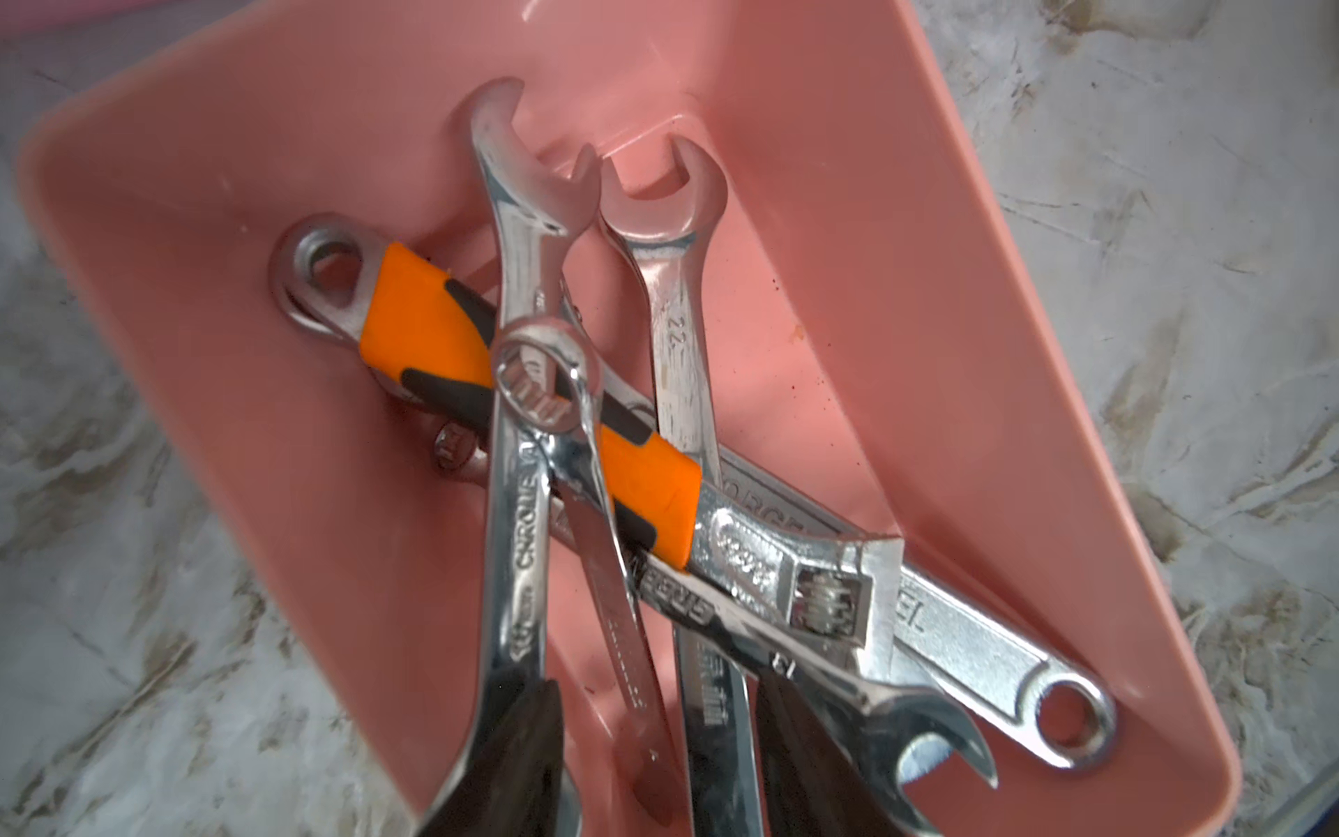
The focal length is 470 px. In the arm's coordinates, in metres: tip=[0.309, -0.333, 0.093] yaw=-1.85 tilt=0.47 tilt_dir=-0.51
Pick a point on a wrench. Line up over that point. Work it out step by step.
Wrench: pixel (876, 716)
Spot straight below the gripper: (637, 576)
Error right in the picture ≈ 0.045 m
Error up in the picture ≈ -0.006 m
Picture right, in the arm's axes = (cos(yaw), sin(yaw)) = (cos(-1.85), sin(-1.85)) = (-0.276, -0.961)
Picture up, in the arm's axes = (-sin(yaw), cos(yaw)) = (0.961, -0.276)
Move = error right × picture right + error up × picture up = 0.045 × (-0.276, -0.961) + (-0.006) × (0.961, -0.276) = (-0.018, -0.042) m
Goal = tip + move = (0.309, -0.333) + (-0.018, -0.042) = (0.291, -0.375) m
Length of the move = √((-0.018)² + (-0.042)²) = 0.046 m
Already lined up (within 0.02 m)? 0.046 ≥ 0.02, so no
